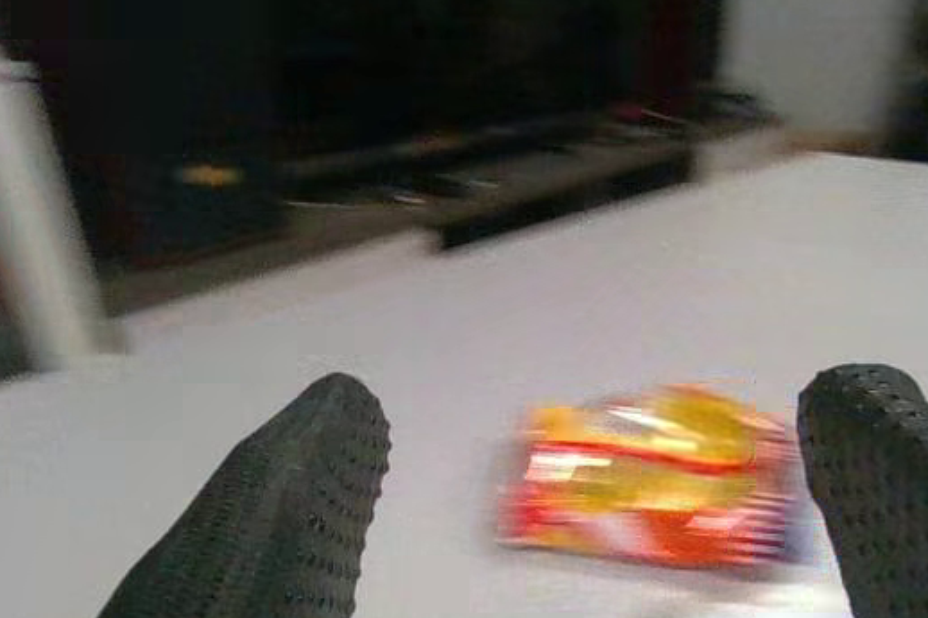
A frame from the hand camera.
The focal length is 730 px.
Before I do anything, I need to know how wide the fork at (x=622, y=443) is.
I can't find the fork in this picture.
